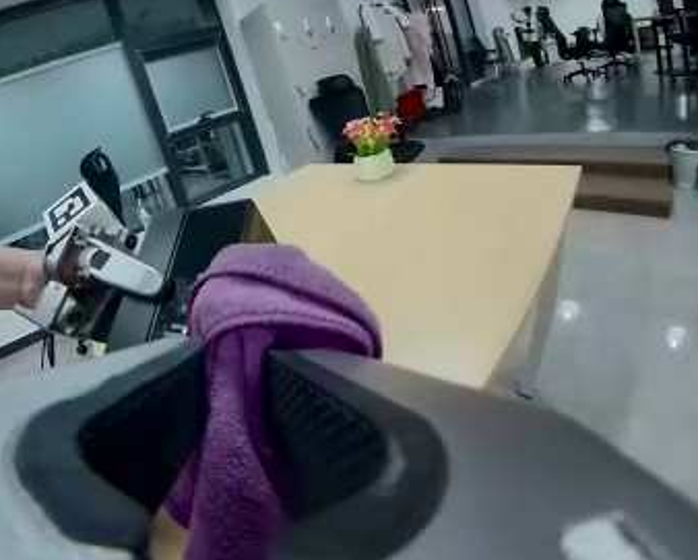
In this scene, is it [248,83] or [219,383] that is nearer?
[219,383]

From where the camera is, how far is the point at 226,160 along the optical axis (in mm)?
2552

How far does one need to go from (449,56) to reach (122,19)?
478.7cm

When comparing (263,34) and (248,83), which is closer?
(263,34)

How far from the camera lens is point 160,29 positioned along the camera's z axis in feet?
5.609

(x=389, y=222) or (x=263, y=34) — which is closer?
(x=389, y=222)

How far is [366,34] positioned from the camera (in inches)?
104.03

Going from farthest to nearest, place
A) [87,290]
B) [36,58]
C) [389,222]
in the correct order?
[36,58], [389,222], [87,290]

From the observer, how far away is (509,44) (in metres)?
5.159

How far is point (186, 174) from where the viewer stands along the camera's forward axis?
2.323 meters

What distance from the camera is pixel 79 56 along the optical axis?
133.6 cm

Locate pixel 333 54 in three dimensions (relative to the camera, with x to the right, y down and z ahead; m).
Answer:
(-0.016, -1.808, 2.192)

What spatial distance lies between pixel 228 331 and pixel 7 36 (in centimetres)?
294.4

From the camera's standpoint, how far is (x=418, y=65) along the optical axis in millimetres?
3189

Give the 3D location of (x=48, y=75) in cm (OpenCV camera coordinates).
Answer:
(-209.7, -140.6, 122.8)

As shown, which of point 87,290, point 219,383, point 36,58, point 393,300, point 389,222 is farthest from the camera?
point 36,58

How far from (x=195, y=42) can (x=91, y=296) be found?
2836 mm

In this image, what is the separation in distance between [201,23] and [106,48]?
921 mm

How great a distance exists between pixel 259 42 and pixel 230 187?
4.326 feet

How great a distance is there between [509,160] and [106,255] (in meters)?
2.549

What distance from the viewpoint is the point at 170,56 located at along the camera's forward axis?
1.852 metres

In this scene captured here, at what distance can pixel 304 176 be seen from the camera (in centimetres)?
114.2

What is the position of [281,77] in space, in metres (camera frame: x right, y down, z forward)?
(-0.424, -1.500, 2.001)
